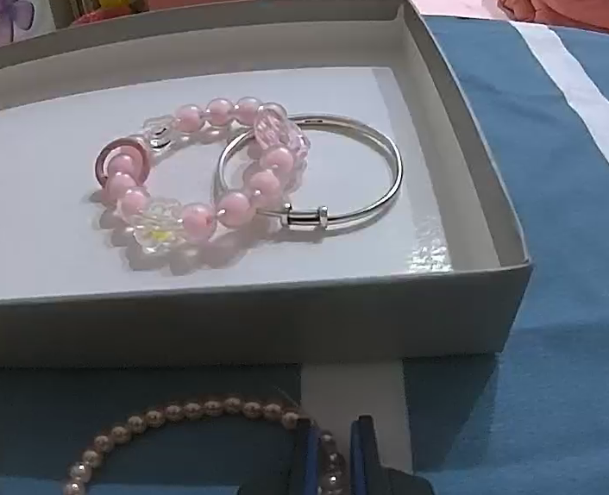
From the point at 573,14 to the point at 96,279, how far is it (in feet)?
3.57

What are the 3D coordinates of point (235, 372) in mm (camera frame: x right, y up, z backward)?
(-19, -34, -144)

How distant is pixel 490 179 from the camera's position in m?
0.15

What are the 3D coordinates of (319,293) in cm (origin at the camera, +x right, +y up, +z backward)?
(0.3, -1.0, -11.9)

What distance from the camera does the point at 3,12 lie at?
1.51m

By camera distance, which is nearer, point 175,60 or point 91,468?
point 91,468

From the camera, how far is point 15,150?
0.796 feet

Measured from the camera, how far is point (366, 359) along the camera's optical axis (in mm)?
140

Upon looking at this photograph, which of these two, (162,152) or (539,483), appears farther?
(162,152)

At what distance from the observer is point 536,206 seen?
18.7 cm

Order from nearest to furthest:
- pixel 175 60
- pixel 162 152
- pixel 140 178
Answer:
pixel 140 178 → pixel 162 152 → pixel 175 60

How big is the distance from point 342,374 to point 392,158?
0.328ft

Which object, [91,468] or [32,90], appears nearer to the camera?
[91,468]

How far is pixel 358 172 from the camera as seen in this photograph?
20.3cm

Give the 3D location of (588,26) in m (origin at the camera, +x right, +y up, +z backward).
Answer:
(0.580, 0.481, -0.927)

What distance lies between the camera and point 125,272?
173mm

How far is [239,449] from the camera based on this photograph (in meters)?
0.13

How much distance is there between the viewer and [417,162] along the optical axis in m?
0.21

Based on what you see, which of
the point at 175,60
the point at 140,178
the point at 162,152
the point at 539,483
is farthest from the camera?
the point at 175,60

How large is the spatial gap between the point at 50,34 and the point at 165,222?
0.616 feet

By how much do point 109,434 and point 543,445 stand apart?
4.55 inches

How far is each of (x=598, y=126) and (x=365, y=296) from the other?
186 millimetres

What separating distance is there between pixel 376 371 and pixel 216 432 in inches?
1.82
